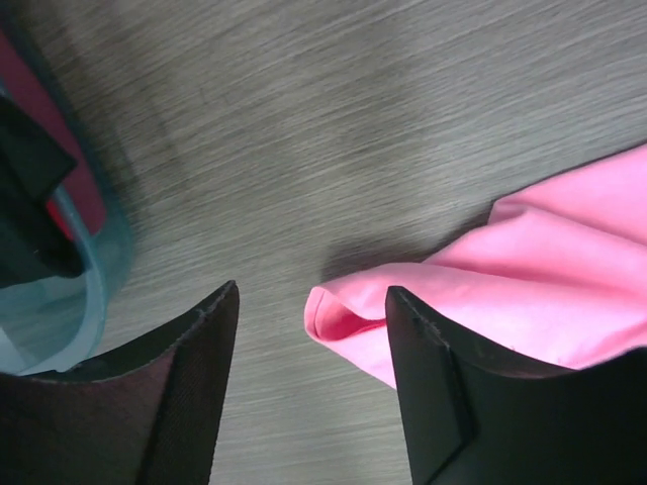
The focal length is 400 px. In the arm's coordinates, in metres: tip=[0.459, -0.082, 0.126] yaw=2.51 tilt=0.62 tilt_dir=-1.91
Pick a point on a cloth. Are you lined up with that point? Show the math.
Cloth: at (547, 280)
Spot straight below the gripper: (352, 226)
Offset right in the picture ~ 0.111 m
Offset up in the picture ~ -0.021 m
Picture right, in the arm's axes = (cos(yaw), sin(yaw)) = (cos(2.51), sin(2.51)) = (-0.807, 0.590)
Picture up, in the arm's axes = (-sin(yaw), cos(yaw)) = (-0.590, -0.807)
Move = offset right * picture right + offset up * picture up = 0.111 * (-0.807, 0.590) + (-0.021) * (-0.590, -0.807) = (-0.077, 0.082) m
New position = tip + move = (0.459, -0.082) + (-0.077, 0.082) = (0.382, 0.000) m
Length of the move = sqrt((-0.077)**2 + 0.082**2) = 0.112 m
Lined up (within 0.02 m)? 0.112 >= 0.02, so no
